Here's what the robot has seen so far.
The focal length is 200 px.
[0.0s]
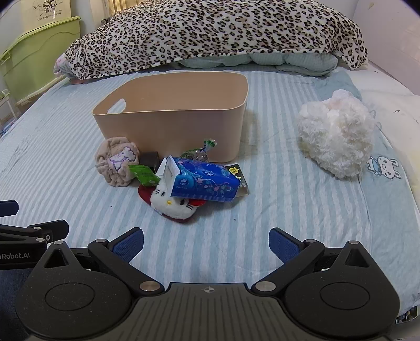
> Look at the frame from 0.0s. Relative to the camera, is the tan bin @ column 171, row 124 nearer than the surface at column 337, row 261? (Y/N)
N
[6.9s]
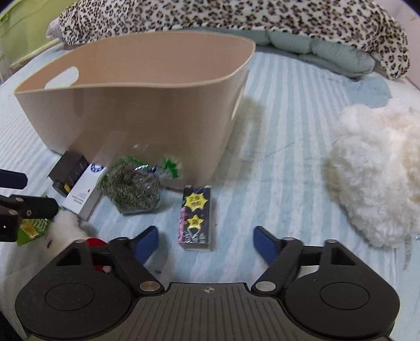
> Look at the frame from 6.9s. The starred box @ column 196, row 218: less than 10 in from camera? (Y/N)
Y
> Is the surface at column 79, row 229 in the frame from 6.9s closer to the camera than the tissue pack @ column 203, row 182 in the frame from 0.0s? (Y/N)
Y
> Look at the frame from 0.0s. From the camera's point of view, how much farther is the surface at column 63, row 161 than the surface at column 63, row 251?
13.1 in
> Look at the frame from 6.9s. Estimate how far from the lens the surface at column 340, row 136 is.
5.8 in
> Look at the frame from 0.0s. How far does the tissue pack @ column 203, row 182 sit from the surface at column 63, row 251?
7.6 in
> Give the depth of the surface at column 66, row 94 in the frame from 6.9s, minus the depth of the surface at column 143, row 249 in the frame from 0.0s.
-6.0 in
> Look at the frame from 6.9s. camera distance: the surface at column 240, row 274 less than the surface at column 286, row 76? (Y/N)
Y
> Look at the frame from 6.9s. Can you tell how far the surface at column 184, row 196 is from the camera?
6.5 in
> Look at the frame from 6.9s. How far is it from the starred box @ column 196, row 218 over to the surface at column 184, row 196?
0.9 in
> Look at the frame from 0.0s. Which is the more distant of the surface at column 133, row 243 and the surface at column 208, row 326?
The surface at column 133, row 243
